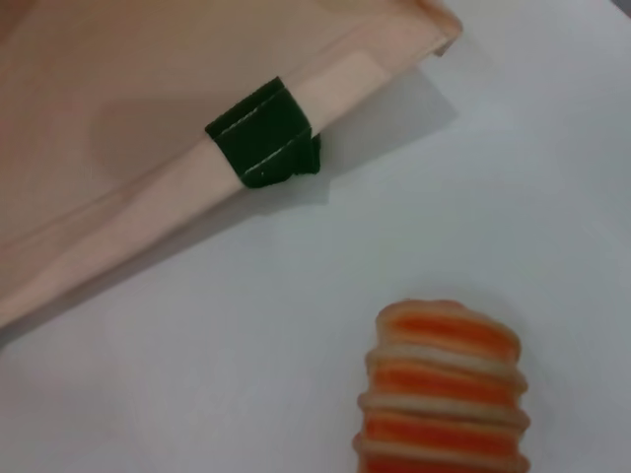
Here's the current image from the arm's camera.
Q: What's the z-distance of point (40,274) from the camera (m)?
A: 0.235m
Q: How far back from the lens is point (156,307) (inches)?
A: 9.8in
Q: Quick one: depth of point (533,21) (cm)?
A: 30.1cm
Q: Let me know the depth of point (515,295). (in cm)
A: 25.4cm
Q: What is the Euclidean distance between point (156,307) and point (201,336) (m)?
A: 0.023m
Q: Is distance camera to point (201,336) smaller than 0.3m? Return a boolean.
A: true
